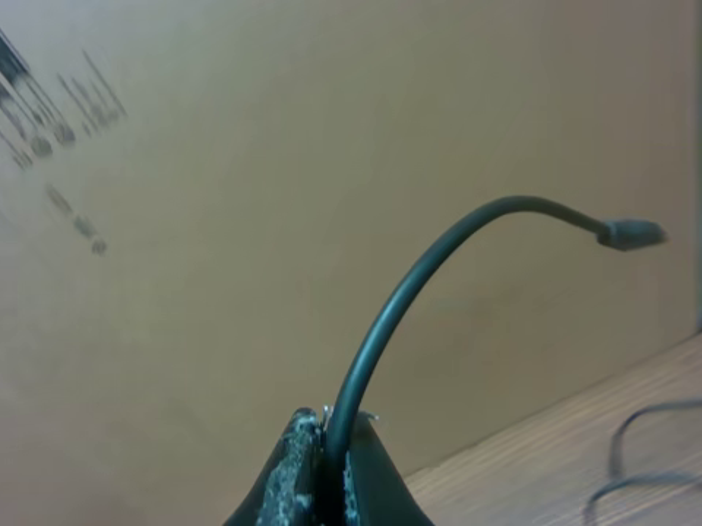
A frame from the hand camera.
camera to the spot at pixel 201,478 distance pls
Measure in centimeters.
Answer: 63.0
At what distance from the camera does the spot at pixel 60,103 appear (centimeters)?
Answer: 38.9
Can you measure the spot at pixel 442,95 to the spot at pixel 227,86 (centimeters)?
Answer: 20.0
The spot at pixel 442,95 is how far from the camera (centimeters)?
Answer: 45.3
